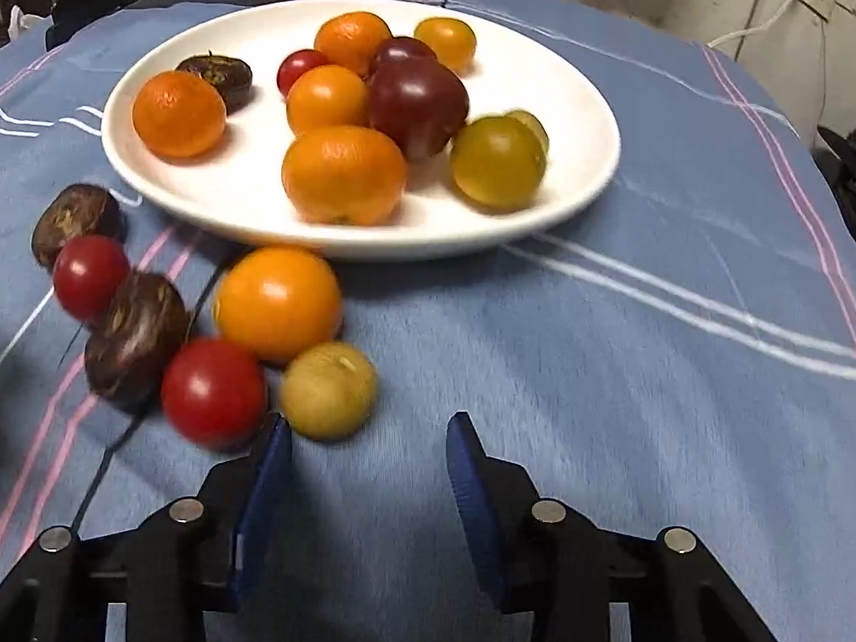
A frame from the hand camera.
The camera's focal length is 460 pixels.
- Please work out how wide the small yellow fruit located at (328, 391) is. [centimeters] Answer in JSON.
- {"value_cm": 2.7}
